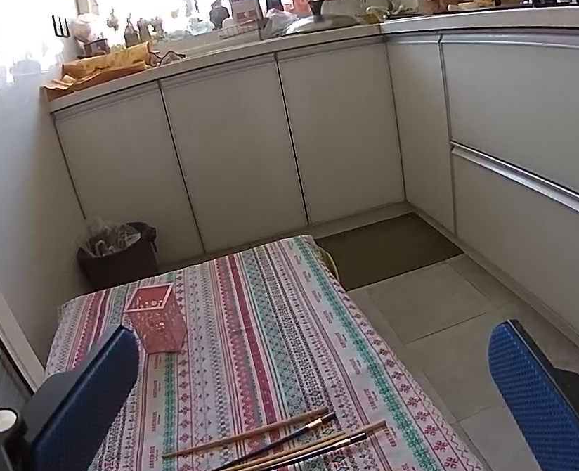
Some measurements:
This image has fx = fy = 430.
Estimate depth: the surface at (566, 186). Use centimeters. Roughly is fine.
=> The depth is 75 centimeters.
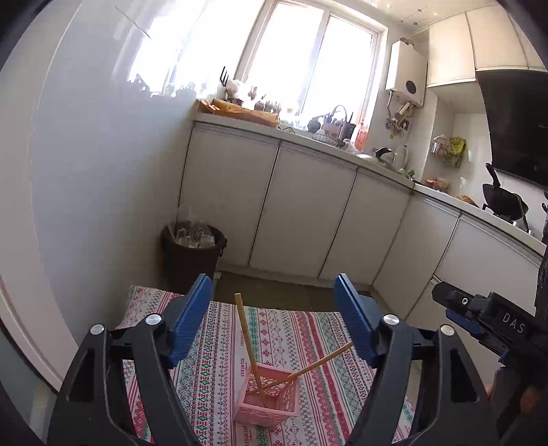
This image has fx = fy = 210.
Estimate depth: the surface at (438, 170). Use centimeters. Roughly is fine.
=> The depth is 121 centimeters.
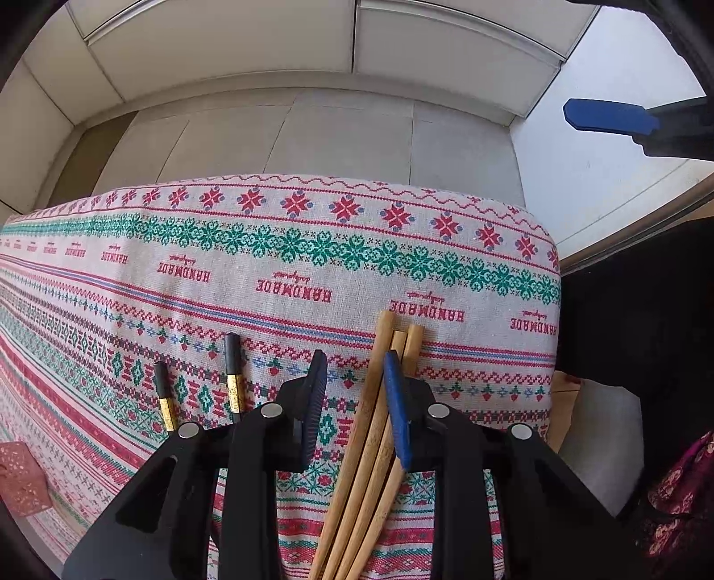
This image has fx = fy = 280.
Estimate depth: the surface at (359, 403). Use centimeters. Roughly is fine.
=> The depth is 12 centimeters.
